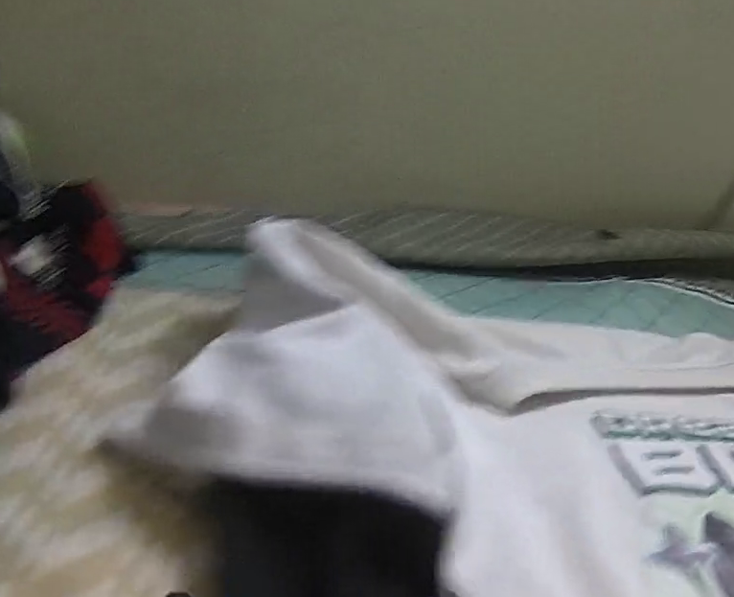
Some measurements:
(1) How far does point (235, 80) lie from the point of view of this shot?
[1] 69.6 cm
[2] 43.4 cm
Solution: 2
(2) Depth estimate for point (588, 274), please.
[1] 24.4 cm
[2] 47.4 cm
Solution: 2
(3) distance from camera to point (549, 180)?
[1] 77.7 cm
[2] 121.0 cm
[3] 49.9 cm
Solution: 3
